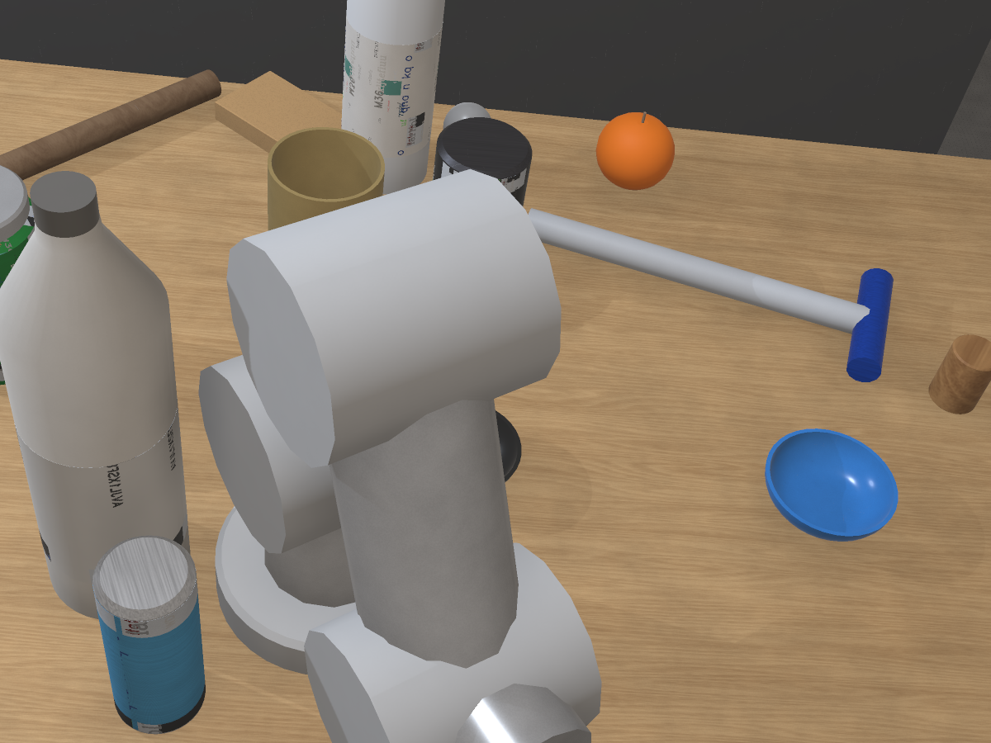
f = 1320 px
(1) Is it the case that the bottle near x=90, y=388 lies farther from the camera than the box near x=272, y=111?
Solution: nope
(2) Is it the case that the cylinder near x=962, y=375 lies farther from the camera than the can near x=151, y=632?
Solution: yep
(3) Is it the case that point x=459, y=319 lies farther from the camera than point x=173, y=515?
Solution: nope
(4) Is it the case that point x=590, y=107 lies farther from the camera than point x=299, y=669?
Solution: yep
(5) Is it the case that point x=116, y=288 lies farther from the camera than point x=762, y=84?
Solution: nope
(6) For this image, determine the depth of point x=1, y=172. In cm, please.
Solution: about 86.8cm
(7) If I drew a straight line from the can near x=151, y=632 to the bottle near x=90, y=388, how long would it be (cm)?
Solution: about 13.3cm
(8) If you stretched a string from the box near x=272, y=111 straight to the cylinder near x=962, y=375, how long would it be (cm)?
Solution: about 61.3cm
